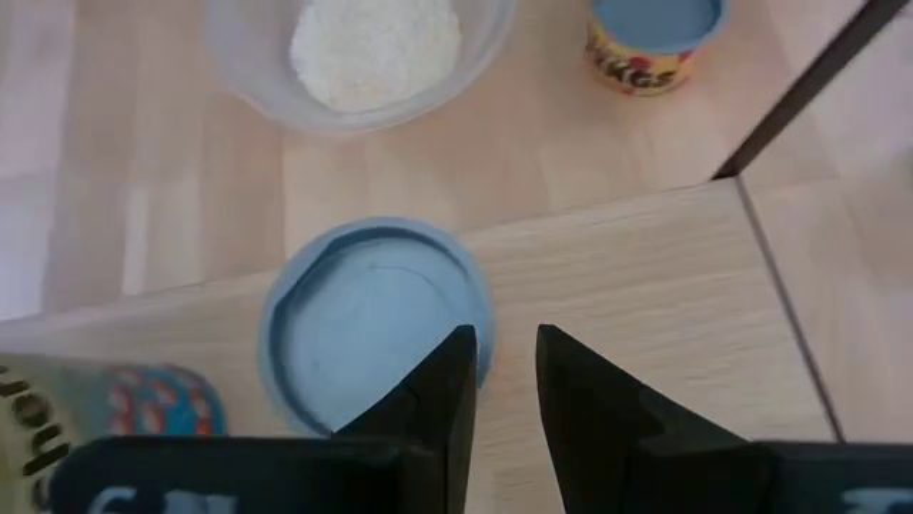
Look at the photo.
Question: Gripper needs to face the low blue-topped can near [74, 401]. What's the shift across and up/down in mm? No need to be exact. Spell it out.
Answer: Left by one hundred eleven millimetres; down by twenty millimetres

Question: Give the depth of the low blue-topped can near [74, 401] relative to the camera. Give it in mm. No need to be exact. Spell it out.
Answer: One hundred twenty millimetres

